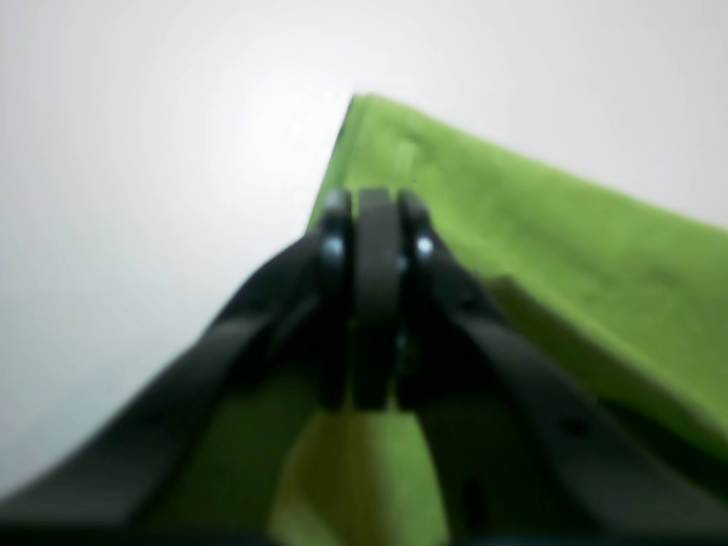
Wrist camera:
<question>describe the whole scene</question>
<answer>A bright green cloth lies on a plain whitish-grey surface, with one corner pointing toward the top of the frame. Dark gripper fingers reach in from the bottom and meet near the middle, over the cloth. The image is blurry, and the lower part of the cloth looks darker.</answer>
<question>The surface at <711, 101> or the cloth @ <649, 309>, farther from camera? Answer in a sentence.</question>
<answer>The surface at <711, 101> is the farther one.</answer>
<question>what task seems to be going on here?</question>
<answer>Grasping or handling a green cloth</answer>
<question>how much behind the surface at <562, 213> is the surface at <549, 76>
Measure in m. Answer in a sentence.</question>
<answer>My estimate is 0.026 metres.</answer>
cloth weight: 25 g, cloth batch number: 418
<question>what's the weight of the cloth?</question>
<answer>The cloth weighs 25 g.</answer>
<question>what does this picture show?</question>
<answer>A blurry close-up of dark gripper fingers over a green cloth lying on a pale surface.</answer>
<question>please estimate depth for the surface at <514, 456>
Measure in m. Tell me briefly.</question>
<answer>0.065 metres.</answer>
